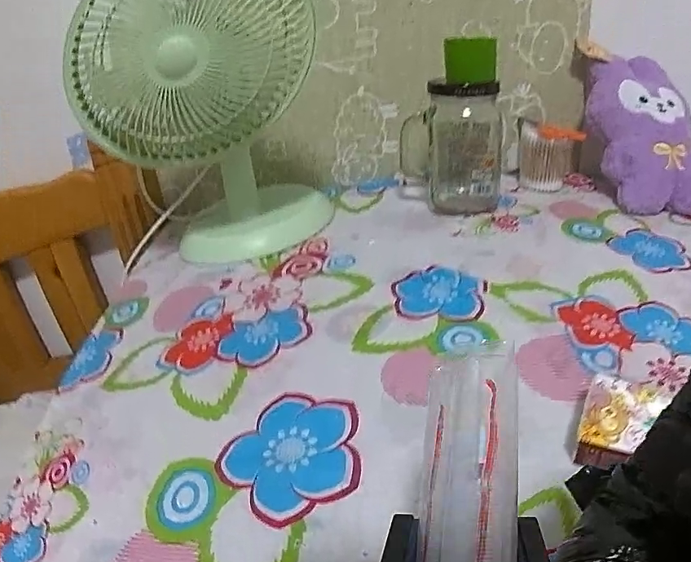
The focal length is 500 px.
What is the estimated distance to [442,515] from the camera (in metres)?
0.099

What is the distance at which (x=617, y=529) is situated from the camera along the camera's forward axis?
97mm

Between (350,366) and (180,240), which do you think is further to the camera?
(180,240)

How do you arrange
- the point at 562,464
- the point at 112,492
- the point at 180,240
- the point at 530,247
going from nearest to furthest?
the point at 562,464 < the point at 112,492 < the point at 530,247 < the point at 180,240

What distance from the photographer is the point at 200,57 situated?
0.358 meters

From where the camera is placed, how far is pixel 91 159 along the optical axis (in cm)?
59.3

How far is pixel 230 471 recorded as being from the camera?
0.861 feet

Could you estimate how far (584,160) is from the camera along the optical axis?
587mm

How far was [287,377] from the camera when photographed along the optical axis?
327 millimetres

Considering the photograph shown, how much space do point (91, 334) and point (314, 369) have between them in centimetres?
24.3

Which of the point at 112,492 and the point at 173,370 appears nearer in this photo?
the point at 112,492

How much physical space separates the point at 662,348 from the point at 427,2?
0.471 metres

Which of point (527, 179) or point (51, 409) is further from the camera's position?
point (527, 179)

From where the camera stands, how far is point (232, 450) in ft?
0.907

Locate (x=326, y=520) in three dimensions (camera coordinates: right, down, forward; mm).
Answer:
(-13, 115, 225)

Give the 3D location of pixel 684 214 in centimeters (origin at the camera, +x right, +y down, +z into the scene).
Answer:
(38.0, -9.9, 48.5)

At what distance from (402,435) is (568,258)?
248 mm

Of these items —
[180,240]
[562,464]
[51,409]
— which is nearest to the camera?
[562,464]

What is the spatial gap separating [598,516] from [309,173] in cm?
58.6

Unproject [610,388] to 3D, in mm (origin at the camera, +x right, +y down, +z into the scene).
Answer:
(142, 54, 238)

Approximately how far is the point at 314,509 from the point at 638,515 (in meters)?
0.171

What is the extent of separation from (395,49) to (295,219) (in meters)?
0.246

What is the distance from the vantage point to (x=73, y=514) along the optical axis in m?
0.252
